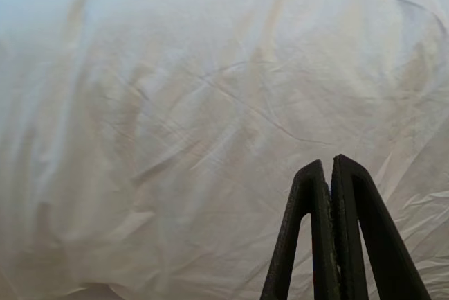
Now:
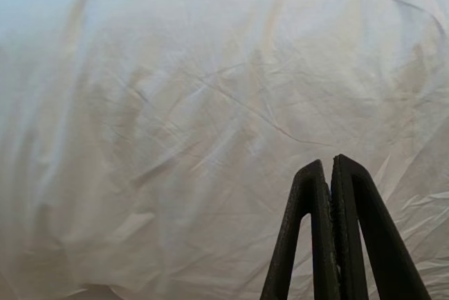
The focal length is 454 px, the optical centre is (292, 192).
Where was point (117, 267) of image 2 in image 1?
[117, 266]
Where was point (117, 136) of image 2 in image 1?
[117, 134]
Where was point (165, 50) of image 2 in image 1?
[166, 47]
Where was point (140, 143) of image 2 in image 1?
[141, 141]
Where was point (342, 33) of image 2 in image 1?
[343, 31]
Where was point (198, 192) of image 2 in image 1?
[199, 191]
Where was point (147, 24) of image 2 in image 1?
[148, 22]
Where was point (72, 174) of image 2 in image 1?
[72, 172]
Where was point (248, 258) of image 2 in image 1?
[249, 256]
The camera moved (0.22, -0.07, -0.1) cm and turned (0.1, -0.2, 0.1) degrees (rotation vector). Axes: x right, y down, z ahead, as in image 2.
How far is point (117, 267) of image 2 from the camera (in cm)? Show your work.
Match in image 1: (117, 266)
Lens distortion: small
Corrected for the turn = (117, 266) rotated by (-0.1, 0.2, -0.1) degrees = (119, 267)
Shift in x = 119 - 117 = 2 px, too small to triangulate
Depth by eye ≈ 55.9 cm
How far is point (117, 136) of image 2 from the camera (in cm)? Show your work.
Match in image 1: (117, 134)
Lens distortion: small
Corrected for the turn = (117, 134) rotated by (-0.1, 0.2, -0.1) degrees = (119, 135)
Shift in x = 119 - 117 = 2 px, too small to triangulate
Depth by eye ≈ 46.9 cm
